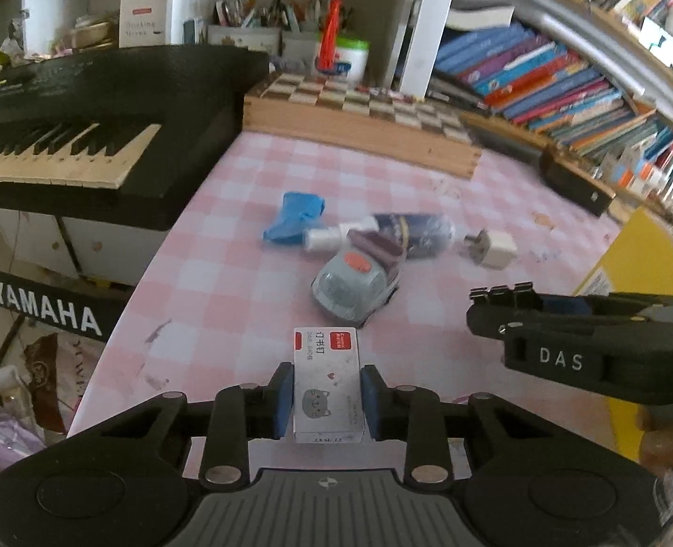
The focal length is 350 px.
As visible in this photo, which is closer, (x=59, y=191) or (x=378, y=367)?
(x=378, y=367)

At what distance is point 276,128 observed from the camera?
0.376 m

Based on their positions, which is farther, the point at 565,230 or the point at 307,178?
the point at 565,230

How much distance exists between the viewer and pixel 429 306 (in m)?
0.242

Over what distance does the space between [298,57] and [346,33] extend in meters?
0.102

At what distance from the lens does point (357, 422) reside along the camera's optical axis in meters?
0.132

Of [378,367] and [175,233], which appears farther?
[175,233]

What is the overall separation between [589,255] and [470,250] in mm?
210

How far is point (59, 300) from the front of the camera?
1.898 feet

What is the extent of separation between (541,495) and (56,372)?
99.8cm

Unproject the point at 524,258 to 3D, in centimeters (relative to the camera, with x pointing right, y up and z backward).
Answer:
(18.5, 1.6, -31.2)

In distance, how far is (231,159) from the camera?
1.090ft

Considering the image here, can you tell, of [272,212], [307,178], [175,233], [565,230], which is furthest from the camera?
[565,230]

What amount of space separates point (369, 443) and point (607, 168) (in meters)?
0.726

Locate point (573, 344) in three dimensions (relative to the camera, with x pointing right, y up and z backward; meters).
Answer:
(0.085, -0.024, -0.103)

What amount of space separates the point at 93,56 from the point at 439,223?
610mm

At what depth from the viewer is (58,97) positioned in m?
0.332

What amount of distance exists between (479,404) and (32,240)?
3.845 feet

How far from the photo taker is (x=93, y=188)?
25.9 cm

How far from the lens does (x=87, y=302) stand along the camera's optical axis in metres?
0.586

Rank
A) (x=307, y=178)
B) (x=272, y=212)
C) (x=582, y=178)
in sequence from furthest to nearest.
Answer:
(x=582, y=178) > (x=307, y=178) > (x=272, y=212)

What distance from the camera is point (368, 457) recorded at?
161mm

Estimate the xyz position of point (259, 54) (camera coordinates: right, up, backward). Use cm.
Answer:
(-11.2, 32.9, -44.5)
